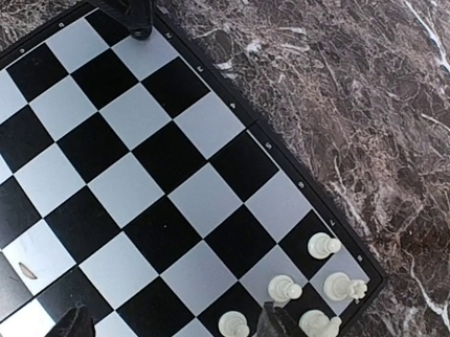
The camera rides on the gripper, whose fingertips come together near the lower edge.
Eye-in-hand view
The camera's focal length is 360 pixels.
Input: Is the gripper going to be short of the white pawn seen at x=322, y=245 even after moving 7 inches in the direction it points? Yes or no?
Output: No
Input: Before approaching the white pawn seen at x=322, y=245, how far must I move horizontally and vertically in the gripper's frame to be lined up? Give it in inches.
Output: It's 3.3 inches right and 1.9 inches down in the gripper's frame.
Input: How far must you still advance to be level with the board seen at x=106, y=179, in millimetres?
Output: 109 millimetres in the pointing direction.
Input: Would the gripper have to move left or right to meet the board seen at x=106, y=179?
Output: That's left.
